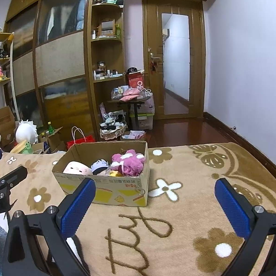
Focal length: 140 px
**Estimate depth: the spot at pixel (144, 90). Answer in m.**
approx. 1.349 meters

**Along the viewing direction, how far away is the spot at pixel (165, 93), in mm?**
approx. 2016 millimeters

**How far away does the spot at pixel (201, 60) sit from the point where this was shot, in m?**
approx. 1.718 meters

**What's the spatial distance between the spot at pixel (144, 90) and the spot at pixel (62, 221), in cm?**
approx. 138.9 centimeters

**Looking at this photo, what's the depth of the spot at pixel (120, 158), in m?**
approx. 0.323 meters

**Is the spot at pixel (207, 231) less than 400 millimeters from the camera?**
yes

